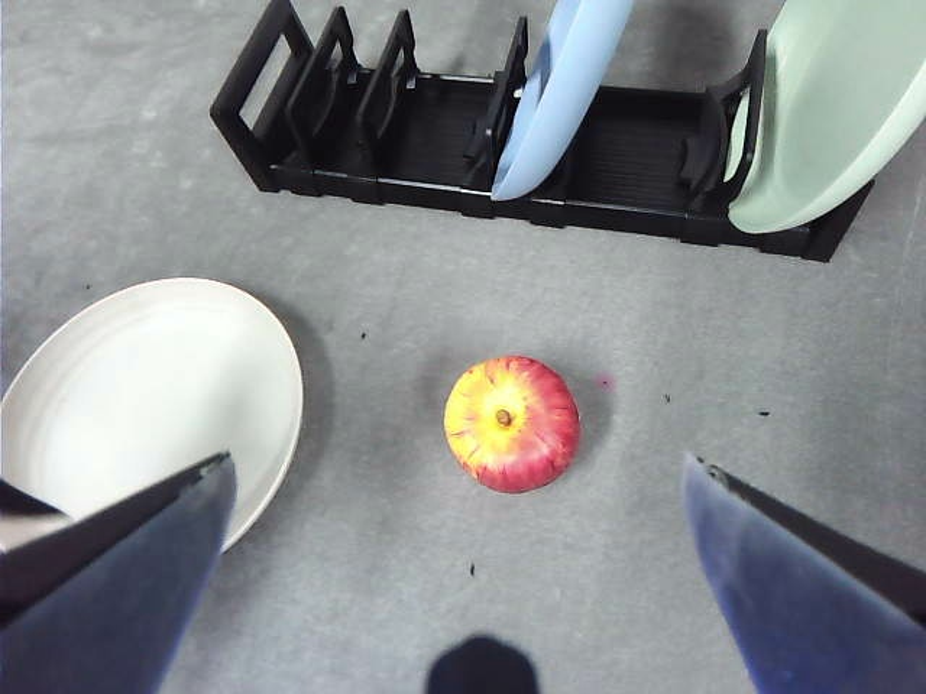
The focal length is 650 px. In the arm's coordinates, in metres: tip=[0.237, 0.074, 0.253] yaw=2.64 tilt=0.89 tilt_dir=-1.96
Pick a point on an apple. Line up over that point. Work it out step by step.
Apple: pixel (512, 424)
Spot straight below the gripper: (527, 619)
Offset right in the image ≈ -0.001 m
Offset up in the image ≈ 0.084 m
Image right, in the arm's axes = (cos(yaw), sin(yaw)) = (cos(2.64), sin(2.64)) = (-0.877, 0.481)
Image up, in the arm's axes = (-sin(yaw), cos(yaw)) = (-0.481, -0.877)
Move = offset right × image right + offset up × image up = -0.001 × (-0.877, 0.481) + 0.084 × (-0.481, -0.877) = (-0.040, -0.074) m
Goal = tip + move = (0.237, 0.074) + (-0.040, -0.074) = (0.197, 0.000) m
Distance to move = √((-0.040)² + (-0.074)²) = 0.084 m
Lined up before moving (within 0.02 m)? 0.084 ≥ 0.02, so no
